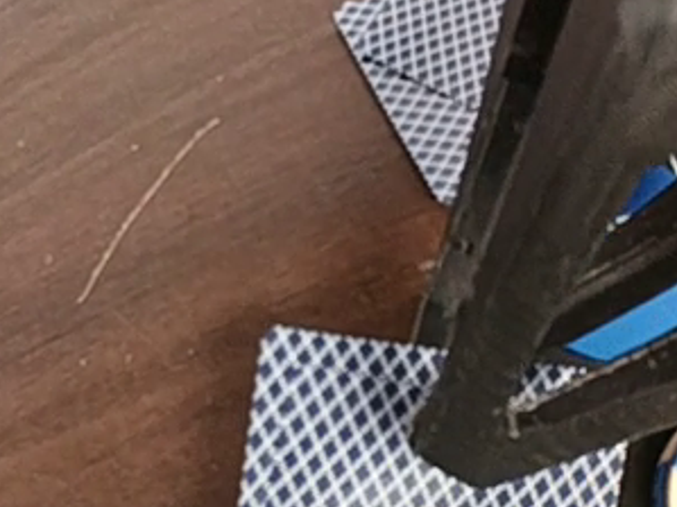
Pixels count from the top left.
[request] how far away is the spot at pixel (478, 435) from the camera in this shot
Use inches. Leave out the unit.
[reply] 4.5
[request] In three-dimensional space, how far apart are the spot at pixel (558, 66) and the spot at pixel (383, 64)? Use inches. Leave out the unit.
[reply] 4.0
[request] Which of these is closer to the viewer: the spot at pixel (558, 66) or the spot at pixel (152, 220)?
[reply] spot at pixel (558, 66)
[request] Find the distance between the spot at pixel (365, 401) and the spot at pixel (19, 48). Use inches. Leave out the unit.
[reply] 5.6
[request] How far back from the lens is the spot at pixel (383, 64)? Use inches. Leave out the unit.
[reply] 7.1
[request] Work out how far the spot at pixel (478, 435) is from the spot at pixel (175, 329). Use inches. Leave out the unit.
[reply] 3.1
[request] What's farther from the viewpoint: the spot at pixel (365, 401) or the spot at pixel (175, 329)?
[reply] spot at pixel (175, 329)
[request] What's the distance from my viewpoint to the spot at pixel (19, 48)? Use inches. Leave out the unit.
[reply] 7.8
